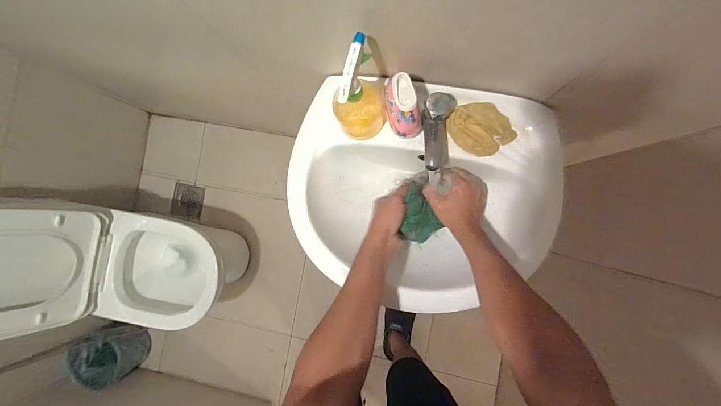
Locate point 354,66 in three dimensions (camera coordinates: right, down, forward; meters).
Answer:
(-0.008, -0.189, 0.448)

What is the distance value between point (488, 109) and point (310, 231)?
1.299 ft

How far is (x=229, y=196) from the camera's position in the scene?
158.5cm

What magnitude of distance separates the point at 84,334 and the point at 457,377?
5.289 feet

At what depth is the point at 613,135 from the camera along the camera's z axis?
2.536ft

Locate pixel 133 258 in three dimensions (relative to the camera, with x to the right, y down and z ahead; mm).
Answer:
(-876, 214, 1250)

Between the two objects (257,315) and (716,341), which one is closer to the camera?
(716,341)

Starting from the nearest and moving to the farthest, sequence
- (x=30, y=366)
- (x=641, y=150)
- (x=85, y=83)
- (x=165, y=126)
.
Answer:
(x=641, y=150) → (x=30, y=366) → (x=85, y=83) → (x=165, y=126)

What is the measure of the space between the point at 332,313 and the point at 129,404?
159.3cm

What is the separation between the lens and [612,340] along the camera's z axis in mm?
678

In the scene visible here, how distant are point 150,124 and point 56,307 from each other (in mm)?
972

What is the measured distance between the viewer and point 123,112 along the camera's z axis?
1571mm

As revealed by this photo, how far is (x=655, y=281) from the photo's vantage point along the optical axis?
27.64 inches

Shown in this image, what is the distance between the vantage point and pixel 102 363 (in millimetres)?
1418

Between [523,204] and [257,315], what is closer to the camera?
[523,204]

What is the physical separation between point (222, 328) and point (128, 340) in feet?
1.27

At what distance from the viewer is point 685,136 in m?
0.62

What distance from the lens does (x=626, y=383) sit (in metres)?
0.61

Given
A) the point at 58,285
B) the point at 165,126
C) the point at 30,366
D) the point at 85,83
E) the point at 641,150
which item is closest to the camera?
the point at 641,150

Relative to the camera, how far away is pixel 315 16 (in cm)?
130.8

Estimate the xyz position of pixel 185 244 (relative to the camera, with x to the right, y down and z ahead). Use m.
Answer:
(-0.734, 0.173, 1.358)

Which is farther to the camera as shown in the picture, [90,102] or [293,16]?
[90,102]

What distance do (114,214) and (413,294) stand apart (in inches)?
45.14
